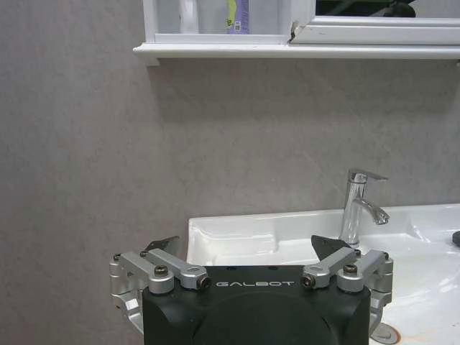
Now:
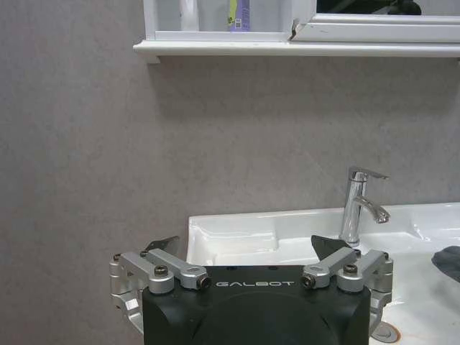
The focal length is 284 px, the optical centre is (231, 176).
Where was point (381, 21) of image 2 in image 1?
[380, 23]
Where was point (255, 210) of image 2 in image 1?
[255, 211]
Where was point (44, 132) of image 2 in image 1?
[45, 134]
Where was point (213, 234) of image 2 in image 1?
[212, 236]
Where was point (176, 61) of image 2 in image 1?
[176, 63]
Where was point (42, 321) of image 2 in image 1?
[42, 323]
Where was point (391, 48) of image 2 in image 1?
[390, 50]
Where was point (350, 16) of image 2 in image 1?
[349, 19]
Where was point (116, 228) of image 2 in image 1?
[115, 229]
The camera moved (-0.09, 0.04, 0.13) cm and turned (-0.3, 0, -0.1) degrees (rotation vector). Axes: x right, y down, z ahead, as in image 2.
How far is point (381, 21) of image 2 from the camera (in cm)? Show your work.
In image 1: (380, 23)
Lens distortion: small
With the camera's turn undone = (380, 23) rotated by (0.3, 0, 0.1) degrees = (381, 21)
Parallax in x = 381 - 381 = 0 px, too small to triangulate
Estimated depth ≈ 54.8 cm
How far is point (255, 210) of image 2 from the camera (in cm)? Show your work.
In image 1: (255, 211)
Lens distortion: small
With the camera's turn undone = (255, 211) rotated by (0.3, 0, 0.1) degrees = (255, 210)
Parallax in x = 255 - 255 = 0 px, too small to triangulate
Estimated depth ≈ 72.7 cm
